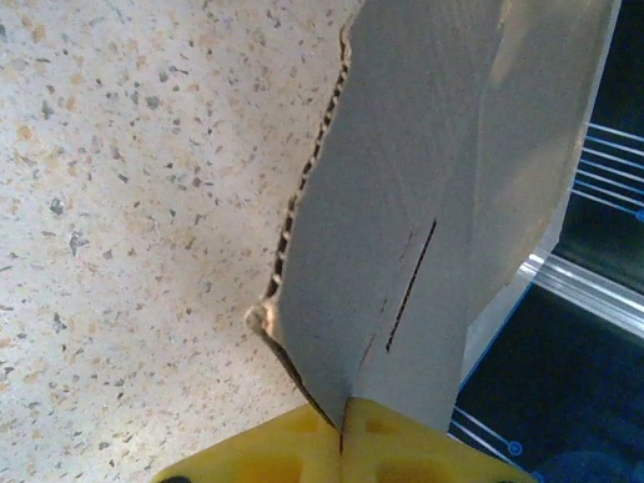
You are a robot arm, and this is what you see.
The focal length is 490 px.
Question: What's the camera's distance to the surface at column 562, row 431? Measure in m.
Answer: Approximately 0.617 metres

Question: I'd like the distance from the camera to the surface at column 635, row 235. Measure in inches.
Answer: Approximately 23.0 inches

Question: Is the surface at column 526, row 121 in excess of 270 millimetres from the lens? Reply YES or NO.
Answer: YES

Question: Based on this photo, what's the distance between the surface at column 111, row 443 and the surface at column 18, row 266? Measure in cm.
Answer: Approximately 8.3 centimetres

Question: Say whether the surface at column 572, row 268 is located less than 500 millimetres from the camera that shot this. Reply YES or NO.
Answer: NO

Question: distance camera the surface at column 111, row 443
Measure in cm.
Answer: Approximately 17.0 centimetres

